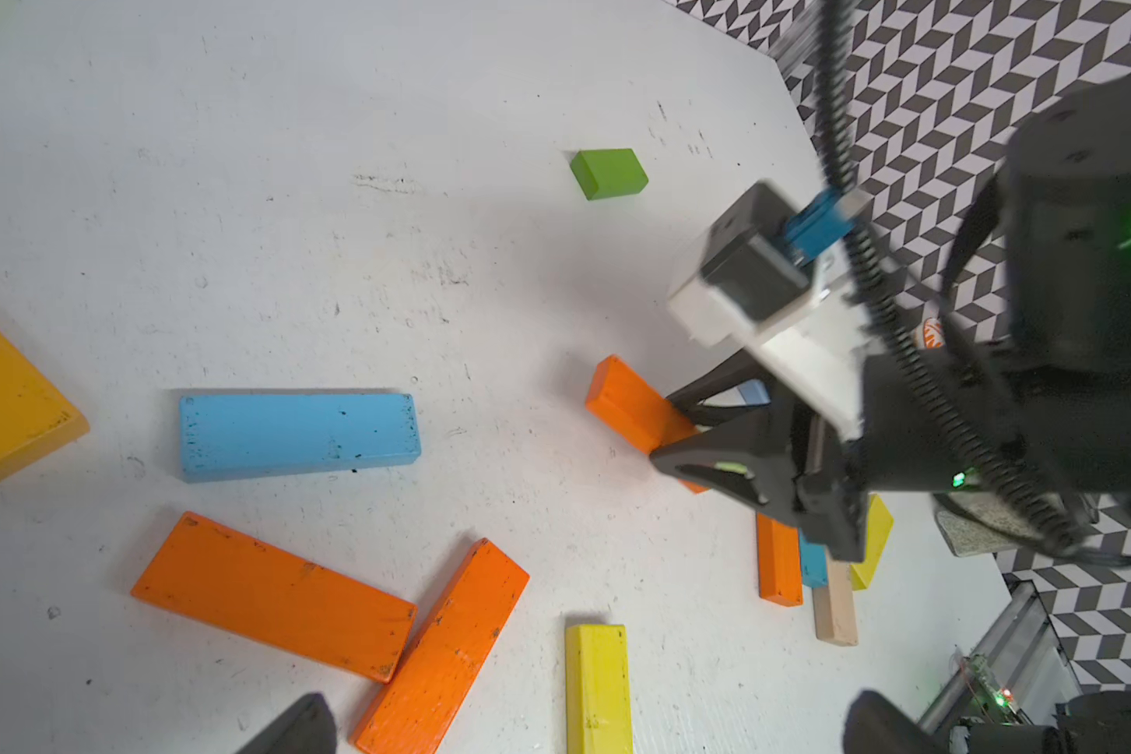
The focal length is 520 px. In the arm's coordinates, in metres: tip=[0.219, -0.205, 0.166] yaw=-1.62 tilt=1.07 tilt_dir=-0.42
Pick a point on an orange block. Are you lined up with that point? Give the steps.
Orange block: at (405, 723)
Spot straight below the gripper: (359, 706)
Gap right in the picture: about 0.016 m
Gap up in the picture: about -0.005 m
Picture right, in the arm's axes = (cos(yaw), sin(yaw)) = (cos(-1.62), sin(-1.62)) = (-0.049, -0.999)
Picture up, in the arm's axes = (-sin(yaw), cos(yaw)) = (0.999, -0.049)
Move = gap right * picture right + gap up * picture up = 0.016 * (-0.049, -0.999) + (-0.005) * (0.999, -0.049) = (-0.006, -0.016) m
New position = tip + move = (0.219, -0.205) + (-0.006, -0.016) = (0.213, -0.221) m
Length of the move = sqrt((-0.006)^2 + (-0.016)^2) = 0.017 m
Lined up (within 0.02 m)? 0.017 < 0.02, so yes
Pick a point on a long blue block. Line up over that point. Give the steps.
Long blue block: at (244, 434)
Spot straight below the gripper: (359, 706)
Gap right in the picture: about -0.063 m
Gap up in the picture: about 0.088 m
Picture right, in the arm's axes = (cos(yaw), sin(yaw)) = (cos(-1.62), sin(-1.62)) = (-0.049, -0.999)
Picture up, in the arm's axes = (-sin(yaw), cos(yaw)) = (0.999, -0.049)
Move = gap right * picture right + gap up * picture up = -0.063 * (-0.049, -0.999) + 0.088 * (0.999, -0.049) = (0.091, 0.059) m
New position = tip + move = (0.219, -0.205) + (0.091, 0.059) = (0.310, -0.146) m
Length of the move = sqrt(0.091^2 + 0.059^2) = 0.108 m
Lined up already (within 0.02 m)? 0.108 >= 0.02, so no
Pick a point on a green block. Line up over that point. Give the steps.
Green block: at (608, 171)
Spot straight below the gripper: (359, 706)
Gap right in the picture: about 0.118 m
Gap up in the picture: about 0.336 m
Picture right, in the arm's axes = (cos(yaw), sin(yaw)) = (cos(-1.62), sin(-1.62)) = (-0.049, -0.999)
Picture up, in the arm's axes = (-sin(yaw), cos(yaw)) = (0.999, -0.049)
Move = gap right * picture right + gap up * picture up = 0.118 * (-0.049, -0.999) + 0.336 * (0.999, -0.049) = (0.330, -0.134) m
New position = tip + move = (0.219, -0.205) + (0.330, -0.134) = (0.549, -0.339) m
Length of the move = sqrt(0.330^2 + (-0.134)^2) = 0.356 m
Lined up already (within 0.02 m)? 0.356 >= 0.02, so no
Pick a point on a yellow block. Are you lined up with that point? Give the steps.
Yellow block: at (21, 421)
Spot straight below the gripper: (359, 706)
Gap right in the picture: about -0.124 m
Gap up in the picture: about 0.076 m
Picture right, in the arm's axes = (cos(yaw), sin(yaw)) = (cos(-1.62), sin(-1.62)) = (-0.049, -0.999)
Picture up, in the arm's axes = (-sin(yaw), cos(yaw)) = (0.999, -0.049)
Move = gap right * picture right + gap up * picture up = -0.124 * (-0.049, -0.999) + 0.076 * (0.999, -0.049) = (0.082, 0.120) m
New position = tip + move = (0.219, -0.205) + (0.082, 0.120) = (0.301, -0.085) m
Length of the move = sqrt(0.082^2 + 0.120^2) = 0.145 m
Lined up (within 0.02 m)? 0.145 >= 0.02, so no
